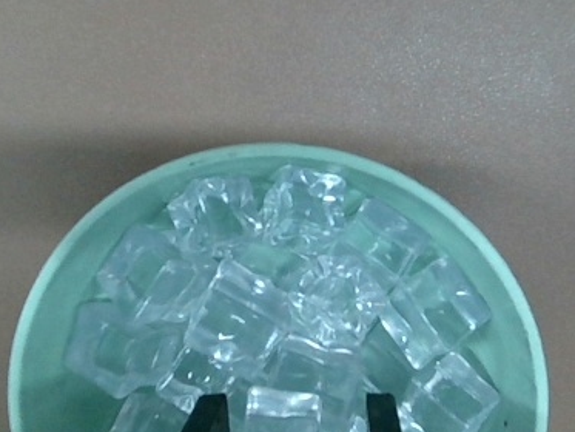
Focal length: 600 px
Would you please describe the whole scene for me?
A round, pale green container holds many clear pieces that look like ice cubes, either real or imitation. It rests on a plain brownish-grey surface, and two dark gripper tips are visible at the bottom edge of the photo.
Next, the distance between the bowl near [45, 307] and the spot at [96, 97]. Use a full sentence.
The distance of the bowl near [45, 307] from the spot at [96, 97] is about 7.2 cm.
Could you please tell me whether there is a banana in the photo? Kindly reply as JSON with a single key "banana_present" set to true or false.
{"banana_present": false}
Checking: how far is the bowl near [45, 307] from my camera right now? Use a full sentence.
The distance between the lens and the bowl near [45, 307] is 15.5 cm.
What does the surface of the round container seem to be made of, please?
It seems to be made of plastic, though it could be another smooth material.
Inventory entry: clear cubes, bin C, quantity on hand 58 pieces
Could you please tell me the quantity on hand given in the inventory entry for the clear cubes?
The inventory entry gives a quantity on hand of 58 pieces.
